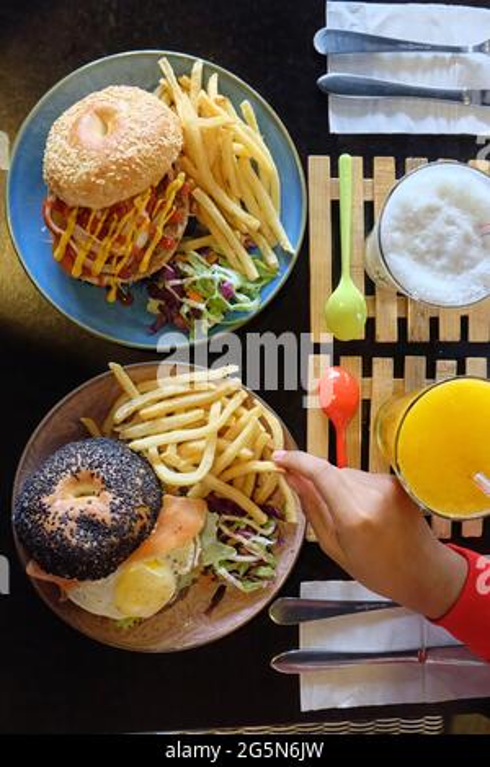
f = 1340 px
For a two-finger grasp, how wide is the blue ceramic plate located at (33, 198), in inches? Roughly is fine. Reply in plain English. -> Edge to edge, the blue ceramic plate located at (33, 198) spans 10 in.
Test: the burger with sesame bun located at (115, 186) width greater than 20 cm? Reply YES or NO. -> NO
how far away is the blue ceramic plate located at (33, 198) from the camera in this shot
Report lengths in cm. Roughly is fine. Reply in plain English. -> From the lens, the blue ceramic plate located at (33, 198) is about 118 cm away.
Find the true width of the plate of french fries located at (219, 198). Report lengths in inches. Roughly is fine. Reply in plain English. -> The real-world width of the plate of french fries located at (219, 198) is close to 10 in.
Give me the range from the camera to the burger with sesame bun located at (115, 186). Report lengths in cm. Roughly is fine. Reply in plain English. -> The burger with sesame bun located at (115, 186) appears at a camera distance of 112 cm.
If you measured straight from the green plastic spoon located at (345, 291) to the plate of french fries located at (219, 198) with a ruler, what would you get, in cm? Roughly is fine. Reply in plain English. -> The green plastic spoon located at (345, 291) and the plate of french fries located at (219, 198) sit about 14 cm from each other.
